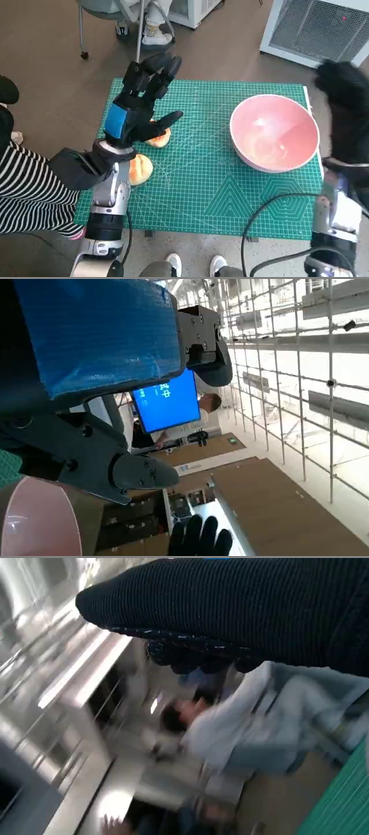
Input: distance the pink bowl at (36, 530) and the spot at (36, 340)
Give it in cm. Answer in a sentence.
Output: The actual distance between the pink bowl at (36, 530) and the spot at (36, 340) is close to 32.5 centimeters.
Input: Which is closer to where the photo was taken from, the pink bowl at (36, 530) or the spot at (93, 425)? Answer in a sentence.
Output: Between the pink bowl at (36, 530) and the spot at (93, 425), the lens is nearest to the spot at (93, 425).
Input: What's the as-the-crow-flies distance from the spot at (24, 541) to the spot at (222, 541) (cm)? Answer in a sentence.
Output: The real-world distance between the spot at (24, 541) and the spot at (222, 541) is approximately 24.9 centimeters.
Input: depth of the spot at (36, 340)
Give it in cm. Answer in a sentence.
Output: In camera coordinates, the spot at (36, 340) has a depth of 4.7 centimeters.
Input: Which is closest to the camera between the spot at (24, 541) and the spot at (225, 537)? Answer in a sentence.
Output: Of the two, the spot at (24, 541) and the spot at (225, 537), the one nearest the camera is the spot at (24, 541).
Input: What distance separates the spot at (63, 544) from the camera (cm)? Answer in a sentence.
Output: The image puts the spot at (63, 544) at a depth of 30.4 centimeters.
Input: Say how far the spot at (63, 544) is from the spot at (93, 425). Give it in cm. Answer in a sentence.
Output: The vector from the spot at (63, 544) to the spot at (93, 425) has a length of 29.6 centimeters.
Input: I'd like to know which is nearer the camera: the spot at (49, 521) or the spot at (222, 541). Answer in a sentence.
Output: When the spot at (49, 521) and the spot at (222, 541) are compared by distance to the camera, the closer is the spot at (49, 521).
